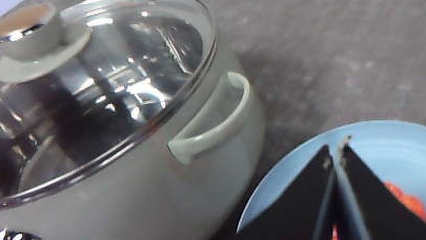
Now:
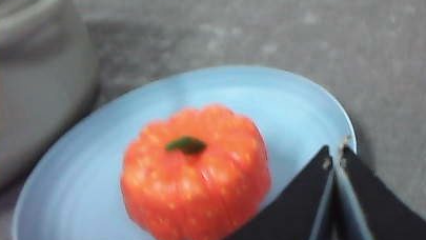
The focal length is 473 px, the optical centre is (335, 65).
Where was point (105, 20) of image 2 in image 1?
[249, 51]
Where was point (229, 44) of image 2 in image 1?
[366, 81]
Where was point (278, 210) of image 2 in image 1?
on the gripper
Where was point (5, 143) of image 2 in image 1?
[214, 208]
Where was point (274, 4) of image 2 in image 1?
[400, 31]
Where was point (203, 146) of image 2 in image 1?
hidden
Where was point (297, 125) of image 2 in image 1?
out of view
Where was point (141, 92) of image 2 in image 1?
[304, 145]
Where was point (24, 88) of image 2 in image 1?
[225, 164]
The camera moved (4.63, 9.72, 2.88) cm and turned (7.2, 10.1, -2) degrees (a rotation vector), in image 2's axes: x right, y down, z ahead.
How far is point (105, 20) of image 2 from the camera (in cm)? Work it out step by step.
Match in image 1: (249, 51)
Lens distortion: small
Corrected for the turn = (249, 51) rotated by (-7.2, -10.1, 2) degrees = (158, 107)
Shift in y = 107 - 20 = 87 px
Pixels from centre = 107 - 65 = 42 px
Depth = (focal length * move down - pixels from centre * move ahead) / shift = (473 * 9.72 - 42 * 2.88) / 87 = (4597.56 - 120.96) / 87 = 4476.6 / 87 = 51.5 cm
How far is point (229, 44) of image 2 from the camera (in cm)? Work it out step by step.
Match in image 1: (366, 81)
Lens distortion: small
Corrected for the turn = (366, 81) rotated by (-7.2, -10.1, 2) degrees = (280, 141)
Shift in y = 141 - 44 = 97 px
Pixels from centre = 141 - 65 = 76 px
Depth = (focal length * move down - pixels from centre * move ahead) / shift = (473 * 9.72 - 76 * 2.88) / 97 = (4597.56 - 218.88) / 97 = 4378.68 / 97 = 45.1 cm
